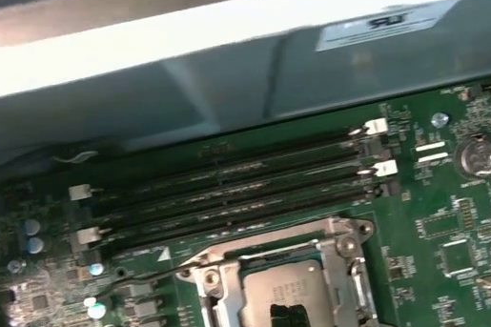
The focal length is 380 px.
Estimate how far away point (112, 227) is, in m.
0.187
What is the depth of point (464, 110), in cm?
19.9
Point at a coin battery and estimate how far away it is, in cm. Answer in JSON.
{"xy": [476, 155], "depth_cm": 19.2}
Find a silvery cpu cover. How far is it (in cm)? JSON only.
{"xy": [226, 310], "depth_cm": 18.4}
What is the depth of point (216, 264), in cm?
18.6
